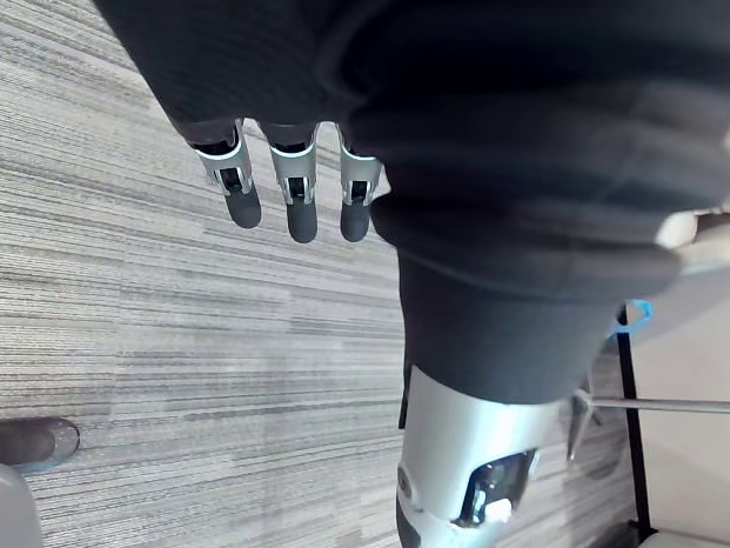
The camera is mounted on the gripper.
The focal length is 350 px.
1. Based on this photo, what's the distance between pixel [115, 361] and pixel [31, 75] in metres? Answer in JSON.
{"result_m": 0.396}
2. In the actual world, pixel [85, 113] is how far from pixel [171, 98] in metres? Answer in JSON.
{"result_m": 0.579}
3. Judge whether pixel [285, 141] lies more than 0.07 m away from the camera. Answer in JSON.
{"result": true}
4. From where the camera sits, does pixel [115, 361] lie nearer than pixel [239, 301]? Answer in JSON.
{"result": true}
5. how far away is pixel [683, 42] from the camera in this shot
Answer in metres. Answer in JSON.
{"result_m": 0.039}
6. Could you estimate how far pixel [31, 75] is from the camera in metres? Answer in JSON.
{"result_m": 0.480}
